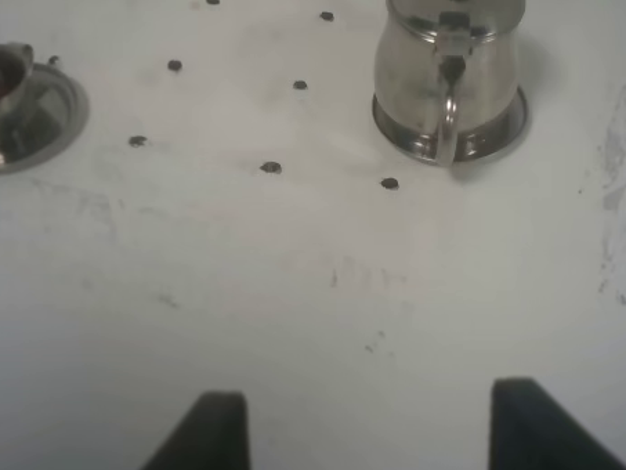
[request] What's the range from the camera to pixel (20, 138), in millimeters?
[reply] 497 mm or so.
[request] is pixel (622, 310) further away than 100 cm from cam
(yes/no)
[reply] No.
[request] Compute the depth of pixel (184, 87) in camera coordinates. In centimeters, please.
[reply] 53.0 cm or so.
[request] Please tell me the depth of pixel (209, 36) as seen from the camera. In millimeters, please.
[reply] I'd estimate 558 mm.
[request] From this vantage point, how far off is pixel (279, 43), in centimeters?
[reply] 55.0 cm or so.
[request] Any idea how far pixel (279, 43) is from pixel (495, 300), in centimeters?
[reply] Close to 23.2 cm.
